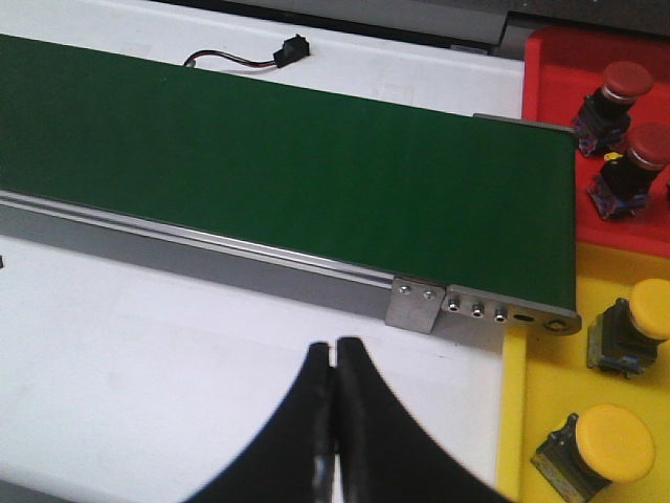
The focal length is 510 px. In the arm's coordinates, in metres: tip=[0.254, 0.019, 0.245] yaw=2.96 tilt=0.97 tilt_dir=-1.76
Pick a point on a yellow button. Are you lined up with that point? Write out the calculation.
Yellow button: pixel (615, 442)
Going straight down, the gripper lands: below the picture
Gap right in the picture ≈ 0.137 m
Gap up in the picture ≈ 0.025 m
Picture right, in the arm's axes = (cos(yaw), sin(yaw)) = (cos(2.96), sin(2.96)) = (-0.984, 0.181)
Picture up, in the arm's axes = (-sin(yaw), cos(yaw)) = (-0.181, -0.984)
Move = gap right · picture right + gap up · picture up = 0.137 · (-0.984, 0.181) + 0.025 · (-0.181, -0.984) = (-0.139, 0.000) m
New position = tip + move = (0.254, 0.019) + (-0.139, 0.000) = (0.115, 0.019) m
Length of the move = √((-0.139)² + 0.000²) = 0.139 m
Lined up (within 0.02 m)? 0.139 ≥ 0.02, so no
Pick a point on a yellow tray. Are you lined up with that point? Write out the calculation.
Yellow tray: pixel (548, 379)
Going straight down, the gripper lands: below the picture
Gap right in the picture ≈ 0.141 m
Gap up in the picture ≈ 0.084 m
Picture right, in the arm's axes = (cos(yaw), sin(yaw)) = (cos(2.96), sin(2.96)) = (-0.984, 0.181)
Picture up, in the arm's axes = (-sin(yaw), cos(yaw)) = (-0.181, -0.984)
Move = gap right · picture right + gap up · picture up = 0.141 · (-0.984, 0.181) + 0.084 · (-0.181, -0.984) = (-0.154, -0.057) m
New position = tip + move = (0.254, 0.019) + (-0.154, -0.057) = (0.100, -0.038) m
Length of the move = √((-0.154)² + (-0.057)²) = 0.164 m
Lined up (within 0.02 m)? 0.164 ≥ 0.02, so no
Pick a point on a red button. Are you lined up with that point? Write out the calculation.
Red button: pixel (626, 79)
Going straight down, the gripper lands: below the picture
Gap right in the picture ≈ 0.227 m
Gap up in the picture ≈ 0.294 m
Picture right, in the arm's axes = (cos(yaw), sin(yaw)) = (cos(2.96), sin(2.96)) = (-0.984, 0.181)
Picture up, in the arm's axes = (-sin(yaw), cos(yaw)) = (-0.181, -0.984)
Move = gap right · picture right + gap up · picture up = 0.227 · (-0.984, 0.181) + 0.294 · (-0.181, -0.984) = (-0.277, -0.248) m
New position = tip + move = (0.254, 0.019) + (-0.277, -0.248) = (-0.023, -0.229) m
Length of the move = √((-0.277)² + (-0.248)²) = 0.372 m
Lined up (within 0.02 m)? 0.372 ≥ 0.02, so no
